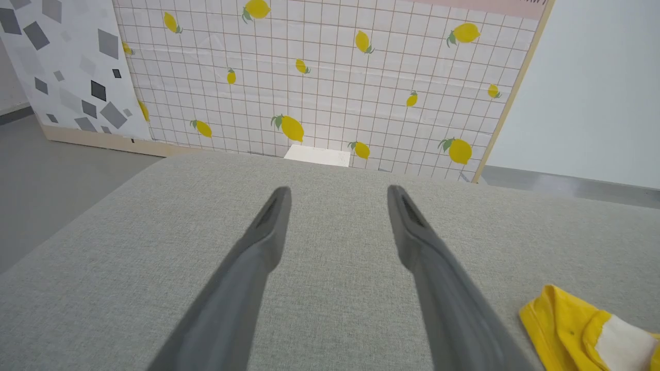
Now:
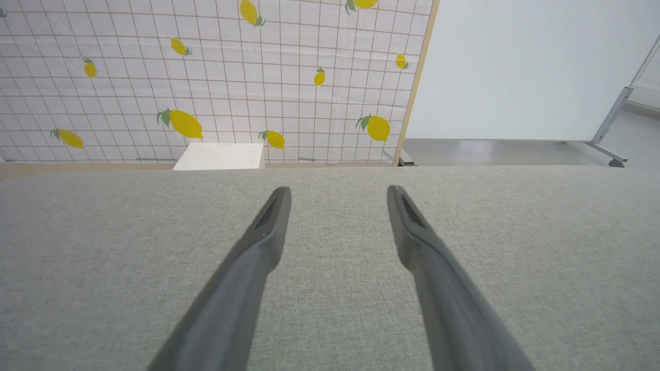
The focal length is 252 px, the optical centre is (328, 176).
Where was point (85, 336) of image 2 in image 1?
[300, 248]
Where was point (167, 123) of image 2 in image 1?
[278, 126]
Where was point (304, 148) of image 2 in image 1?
[386, 161]
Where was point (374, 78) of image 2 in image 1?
[463, 104]
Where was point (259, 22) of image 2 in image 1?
[368, 51]
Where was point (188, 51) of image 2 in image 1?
[308, 70]
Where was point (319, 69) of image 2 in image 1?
[413, 92]
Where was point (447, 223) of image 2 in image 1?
[538, 231]
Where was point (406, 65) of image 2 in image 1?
[498, 94]
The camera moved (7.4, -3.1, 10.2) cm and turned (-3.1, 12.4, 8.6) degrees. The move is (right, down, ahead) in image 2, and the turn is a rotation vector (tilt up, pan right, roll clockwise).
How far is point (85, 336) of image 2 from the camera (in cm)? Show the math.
Match in image 1: (300, 248)
Lens distortion: too large to triangulate
Depth by eye: about 14.1 cm
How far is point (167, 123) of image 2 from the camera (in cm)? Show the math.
Match in image 1: (278, 126)
Lens distortion: small
With the camera's turn undone = (278, 126) rotated by (3.1, -12.4, -8.6) degrees = (208, 120)
Parallax in x = 208 - 167 = 41 px
Pixels from centre = 208 - 328 = -120 px
Depth = (focal length * move right - pixels from centre * move ahead) / parallax = (252 * 7.4 - (-120) * 10.2) / 41 = (1864.8 - (-1224)) / 41 = 3088.8 / 41 = 75.3 cm
